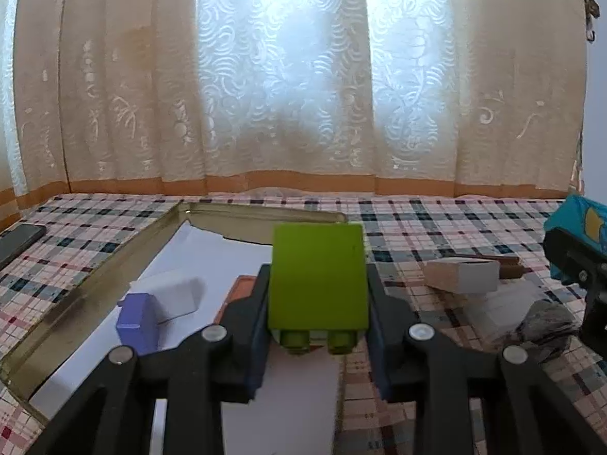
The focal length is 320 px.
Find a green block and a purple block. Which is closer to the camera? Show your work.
Green block: pixel (319, 263), depth ≈ 10.0 cm
Purple block: pixel (135, 326), depth ≈ 16.2 cm
Depths: 10.0 < 16.2
Closer: green block
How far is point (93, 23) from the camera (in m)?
0.380
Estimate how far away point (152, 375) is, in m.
0.063
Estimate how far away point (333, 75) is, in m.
0.446
